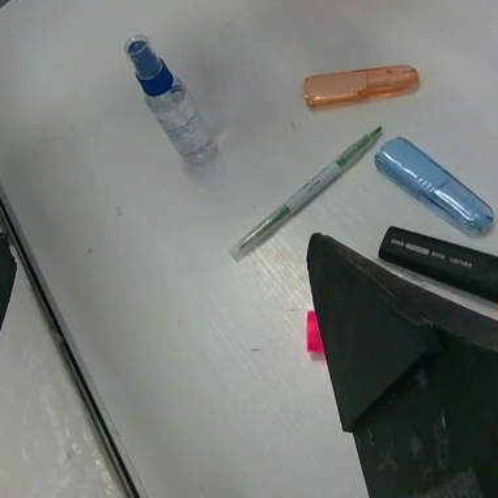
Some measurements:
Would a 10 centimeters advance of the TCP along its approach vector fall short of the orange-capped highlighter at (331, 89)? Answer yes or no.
yes

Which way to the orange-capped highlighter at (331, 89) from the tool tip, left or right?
Going by the photo, right.

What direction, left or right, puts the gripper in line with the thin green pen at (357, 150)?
I'd say right.

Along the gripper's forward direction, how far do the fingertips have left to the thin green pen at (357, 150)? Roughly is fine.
18 centimeters in the pointing direction.

